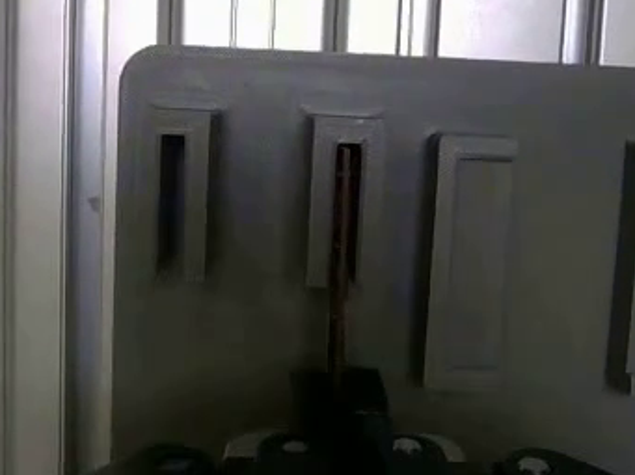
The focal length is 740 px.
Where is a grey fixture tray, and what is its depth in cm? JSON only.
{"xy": [574, 246], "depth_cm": 17.3}
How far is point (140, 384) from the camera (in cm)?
17.6
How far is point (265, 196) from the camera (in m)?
0.17
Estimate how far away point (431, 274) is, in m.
0.17
